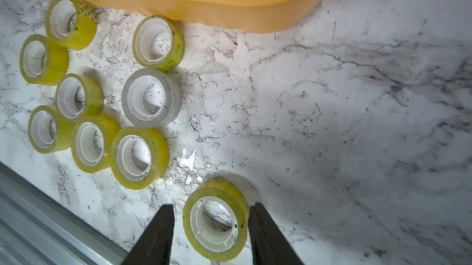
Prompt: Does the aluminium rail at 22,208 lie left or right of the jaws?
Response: Left

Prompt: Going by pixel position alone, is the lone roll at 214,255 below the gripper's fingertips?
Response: Yes

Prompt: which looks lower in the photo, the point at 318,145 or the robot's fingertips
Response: The robot's fingertips

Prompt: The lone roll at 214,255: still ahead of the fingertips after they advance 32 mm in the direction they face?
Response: No

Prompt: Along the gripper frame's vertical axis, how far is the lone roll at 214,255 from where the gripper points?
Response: 5.6 cm down

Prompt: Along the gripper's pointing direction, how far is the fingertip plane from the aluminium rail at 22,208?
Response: 8.4 cm

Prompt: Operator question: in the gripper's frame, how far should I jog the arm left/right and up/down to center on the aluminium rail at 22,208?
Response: 22.2 cm to the left, then 10.4 cm down

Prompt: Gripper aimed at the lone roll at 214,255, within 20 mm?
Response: No

